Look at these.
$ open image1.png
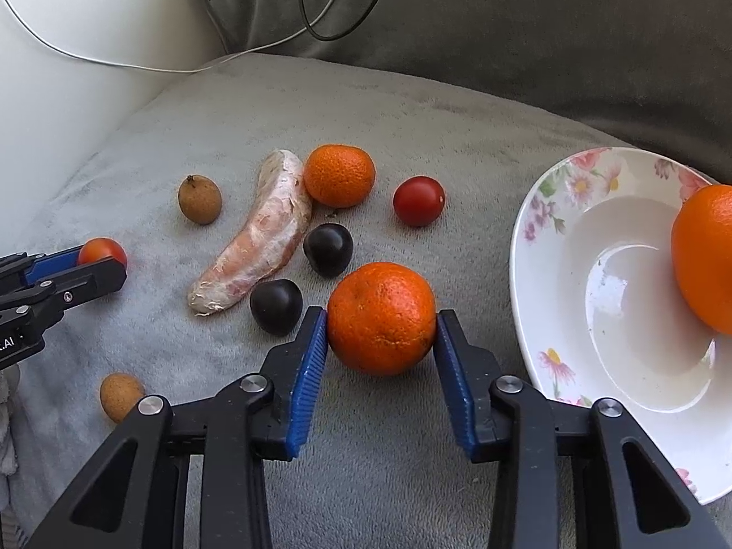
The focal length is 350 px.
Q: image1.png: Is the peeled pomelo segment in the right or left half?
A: left
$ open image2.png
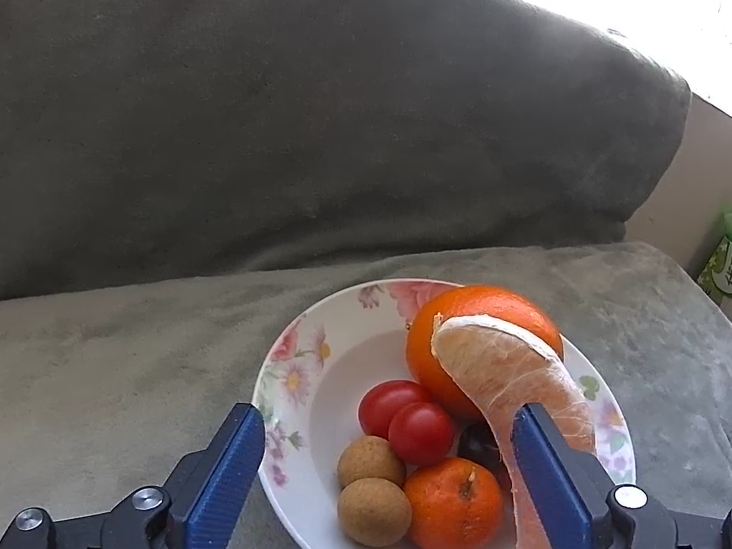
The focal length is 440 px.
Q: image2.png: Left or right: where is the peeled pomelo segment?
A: right
